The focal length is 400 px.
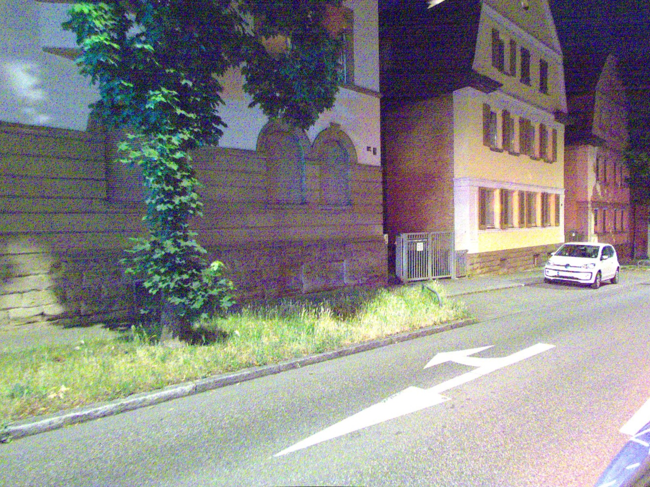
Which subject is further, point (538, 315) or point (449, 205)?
point (449, 205)

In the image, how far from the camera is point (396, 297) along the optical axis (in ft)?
27.2

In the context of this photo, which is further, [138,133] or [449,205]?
[449,205]

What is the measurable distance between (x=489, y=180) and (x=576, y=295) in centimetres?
559

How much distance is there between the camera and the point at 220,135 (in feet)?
16.4

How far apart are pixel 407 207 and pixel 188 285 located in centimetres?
1304

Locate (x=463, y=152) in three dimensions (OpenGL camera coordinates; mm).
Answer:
(5072, 3212, -14801)

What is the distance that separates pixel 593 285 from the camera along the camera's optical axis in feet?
44.9

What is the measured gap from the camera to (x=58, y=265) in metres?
6.33

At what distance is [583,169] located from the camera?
77.1 ft

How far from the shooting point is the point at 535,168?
59.7ft

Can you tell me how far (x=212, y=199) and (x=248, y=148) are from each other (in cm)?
134

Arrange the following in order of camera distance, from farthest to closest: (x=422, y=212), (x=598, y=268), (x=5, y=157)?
(x=422, y=212) → (x=598, y=268) → (x=5, y=157)

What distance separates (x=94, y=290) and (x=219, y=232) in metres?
2.48

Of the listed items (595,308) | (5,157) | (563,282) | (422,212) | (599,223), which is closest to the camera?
(5,157)

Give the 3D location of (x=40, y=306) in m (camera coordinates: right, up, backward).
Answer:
(-4.41, -0.94, -6.18)

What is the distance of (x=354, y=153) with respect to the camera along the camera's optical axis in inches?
422

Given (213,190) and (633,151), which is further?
(633,151)

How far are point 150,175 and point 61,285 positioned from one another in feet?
10.4

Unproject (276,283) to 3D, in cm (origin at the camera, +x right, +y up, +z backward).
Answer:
(-109, -88, -909)

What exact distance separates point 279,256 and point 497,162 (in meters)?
10.9

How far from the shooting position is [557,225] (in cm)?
2005

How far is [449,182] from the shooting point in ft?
50.1
